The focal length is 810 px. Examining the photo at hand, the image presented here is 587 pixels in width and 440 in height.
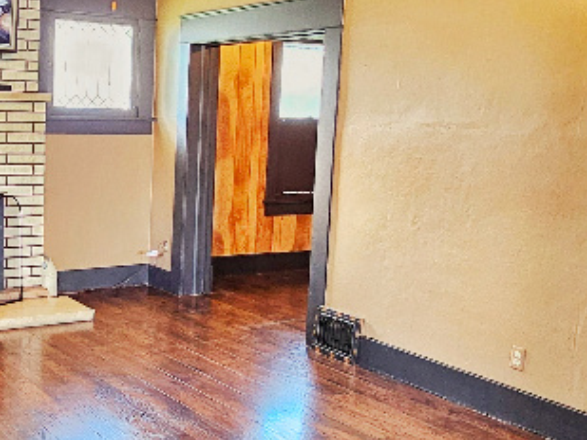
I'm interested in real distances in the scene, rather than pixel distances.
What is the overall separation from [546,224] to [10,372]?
102 inches

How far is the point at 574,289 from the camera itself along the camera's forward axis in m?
3.71

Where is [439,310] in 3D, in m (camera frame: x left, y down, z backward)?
(-0.66, 0.44, -4.22)

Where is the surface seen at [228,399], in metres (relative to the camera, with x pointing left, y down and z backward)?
(0.34, 0.86, -3.93)

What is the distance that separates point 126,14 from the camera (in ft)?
19.4

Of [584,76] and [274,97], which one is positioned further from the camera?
[274,97]

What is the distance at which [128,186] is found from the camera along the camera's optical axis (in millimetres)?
6102

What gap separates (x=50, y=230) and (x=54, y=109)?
89 centimetres

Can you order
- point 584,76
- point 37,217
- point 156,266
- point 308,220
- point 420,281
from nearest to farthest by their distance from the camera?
1. point 584,76
2. point 420,281
3. point 37,217
4. point 156,266
5. point 308,220

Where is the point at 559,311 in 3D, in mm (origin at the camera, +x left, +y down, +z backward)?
(-1066, 387, -3761)

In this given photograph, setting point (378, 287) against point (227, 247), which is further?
point (227, 247)

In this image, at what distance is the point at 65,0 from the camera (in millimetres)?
5573

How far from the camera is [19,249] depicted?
5.20 metres

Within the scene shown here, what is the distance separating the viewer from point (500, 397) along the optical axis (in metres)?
3.99

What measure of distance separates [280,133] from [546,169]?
358 centimetres

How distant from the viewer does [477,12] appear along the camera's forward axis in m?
3.97

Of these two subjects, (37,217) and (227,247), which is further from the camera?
(227,247)

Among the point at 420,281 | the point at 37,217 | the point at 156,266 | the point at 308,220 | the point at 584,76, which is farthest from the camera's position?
the point at 308,220

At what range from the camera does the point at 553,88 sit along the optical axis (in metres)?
3.73

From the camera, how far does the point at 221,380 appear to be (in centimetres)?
420

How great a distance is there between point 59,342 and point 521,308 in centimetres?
246

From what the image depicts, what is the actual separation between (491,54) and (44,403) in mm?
2584

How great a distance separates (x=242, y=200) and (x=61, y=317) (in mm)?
2334
